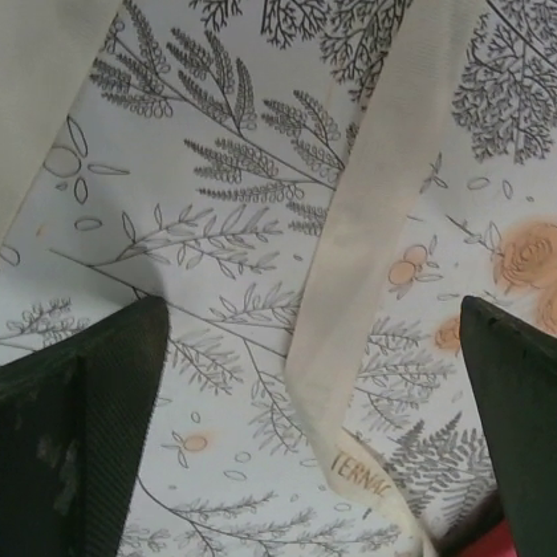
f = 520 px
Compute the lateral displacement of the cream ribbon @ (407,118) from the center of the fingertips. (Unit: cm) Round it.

right: 3 cm

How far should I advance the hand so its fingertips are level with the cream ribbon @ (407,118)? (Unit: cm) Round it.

approx. 4 cm

